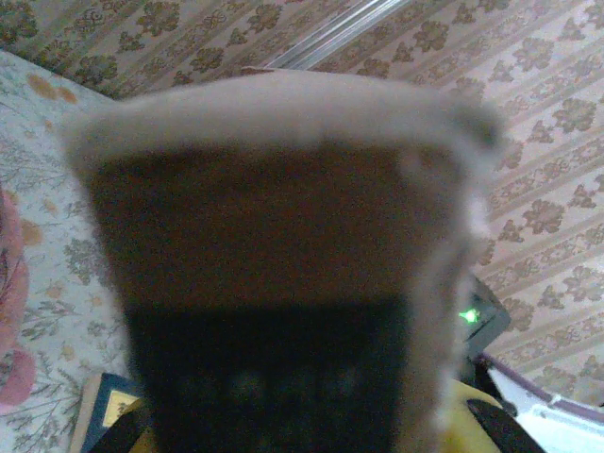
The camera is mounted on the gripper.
Is the surface at (425,76) nearer the camera than the surface at (507,383), or is it the reverse? Of the surface at (425,76) and the surface at (507,383), the shallower in depth is the surface at (507,383).
distance camera the surface at (583,23) Looking through the camera, the surface at (583,23) is about 70.1 cm away.
If you measured from the camera, would the surface at (125,372) or the surface at (547,140) be closer? Between the surface at (125,372) and the surface at (547,140), the one that comes first in depth is the surface at (125,372).
How far is the surface at (494,62) to the surface at (425,76)? Straight-line distance, the surface at (494,62) to the surface at (425,76): 13.5 cm.
How far from the surface at (125,372) is the surface at (519,288)? The distance from the surface at (519,288) to the surface at (125,372) is 77.6 cm.
Distance of the surface at (494,62) from the lens? The surface at (494,62) is at a depth of 73.1 cm.
